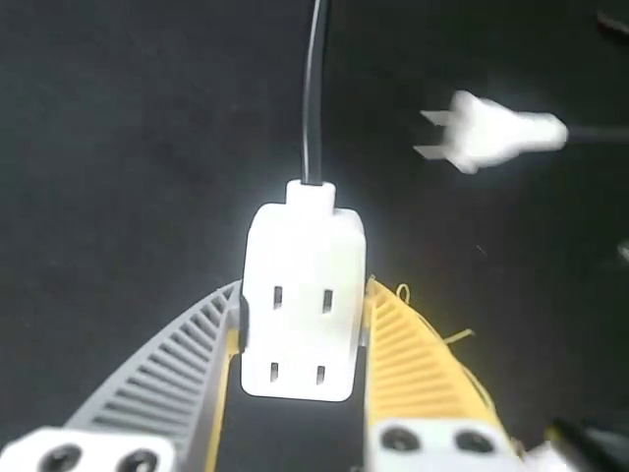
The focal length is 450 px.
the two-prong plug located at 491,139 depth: 16.2cm
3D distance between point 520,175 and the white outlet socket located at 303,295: 10.4cm
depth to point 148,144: 15.9cm
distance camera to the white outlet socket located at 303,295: 12.2cm
